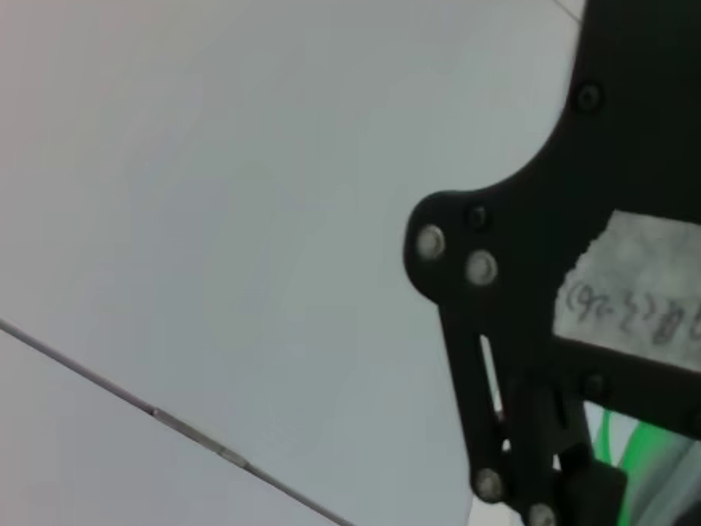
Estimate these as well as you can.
which nearer the surface at (322, 179) or the surface at (45, 145) ... the surface at (45, 145)
the surface at (340, 383) depth from viewpoint ... 45 centimeters
depth to the surface at (359, 372) ... 46 centimeters
distance between the surface at (92, 2) and the surface at (322, 179) ... 13 centimeters
the surface at (446, 423) depth from viewpoint ... 48 centimeters
estimated 3D distance, the surface at (359, 372) to the surface at (45, 145) ... 17 centimeters
